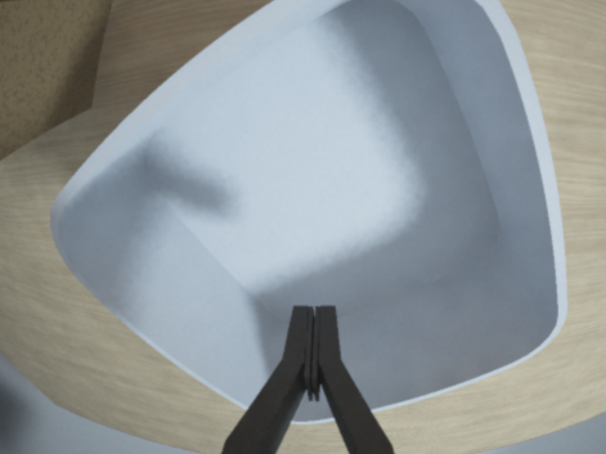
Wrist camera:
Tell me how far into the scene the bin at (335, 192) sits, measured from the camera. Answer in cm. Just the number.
18.1
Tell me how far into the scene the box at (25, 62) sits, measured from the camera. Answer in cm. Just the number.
9.3
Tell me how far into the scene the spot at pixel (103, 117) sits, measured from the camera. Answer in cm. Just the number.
17.0
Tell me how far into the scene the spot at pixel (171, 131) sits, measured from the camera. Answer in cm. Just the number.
16.9
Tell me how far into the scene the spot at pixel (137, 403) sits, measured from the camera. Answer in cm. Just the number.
43.6
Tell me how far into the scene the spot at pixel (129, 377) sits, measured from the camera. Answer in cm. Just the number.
37.5
